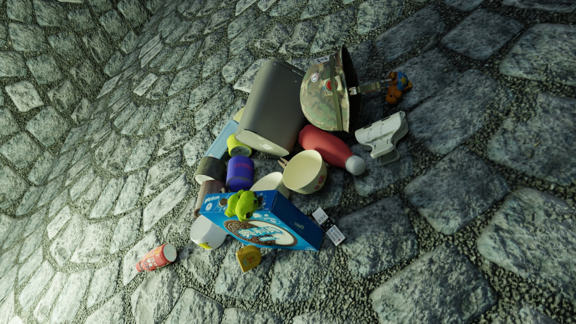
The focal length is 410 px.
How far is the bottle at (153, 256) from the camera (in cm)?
127.4
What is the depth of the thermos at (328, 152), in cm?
106.8
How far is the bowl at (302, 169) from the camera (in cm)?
106.2
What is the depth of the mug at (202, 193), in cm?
123.3
